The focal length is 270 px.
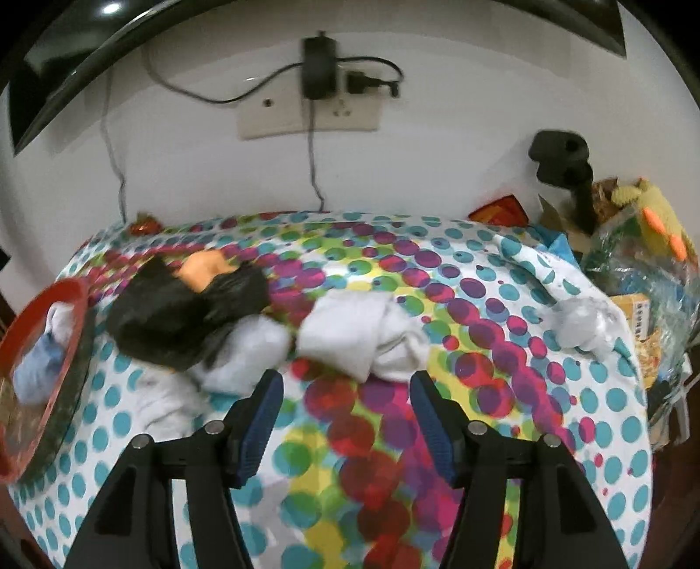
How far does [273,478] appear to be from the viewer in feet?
0.438

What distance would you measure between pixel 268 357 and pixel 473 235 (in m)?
0.280

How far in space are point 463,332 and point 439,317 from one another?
2.5 cm

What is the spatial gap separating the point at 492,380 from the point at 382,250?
0.580 ft

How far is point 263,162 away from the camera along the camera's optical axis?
0.305 metres

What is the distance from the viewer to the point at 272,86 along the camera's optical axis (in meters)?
0.227

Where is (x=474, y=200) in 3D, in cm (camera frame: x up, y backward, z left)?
(13.9, -31.9, -17.7)

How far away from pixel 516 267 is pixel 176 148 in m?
0.474

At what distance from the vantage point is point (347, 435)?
0.154 m

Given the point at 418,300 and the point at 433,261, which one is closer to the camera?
the point at 418,300

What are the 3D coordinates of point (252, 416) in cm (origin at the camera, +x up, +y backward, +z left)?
(-3.8, -8.0, 3.1)

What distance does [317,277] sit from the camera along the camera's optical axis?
0.259m

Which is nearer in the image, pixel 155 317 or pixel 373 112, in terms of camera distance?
pixel 155 317

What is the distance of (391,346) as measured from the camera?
0.160m

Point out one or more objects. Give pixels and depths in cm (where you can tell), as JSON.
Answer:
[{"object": "yellow knitted toy", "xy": [651, 213]}, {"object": "black cloth", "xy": [175, 319], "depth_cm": 11.5}]

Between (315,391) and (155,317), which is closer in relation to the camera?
(155,317)

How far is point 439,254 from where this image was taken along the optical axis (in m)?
0.281

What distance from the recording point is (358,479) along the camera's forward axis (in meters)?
0.133
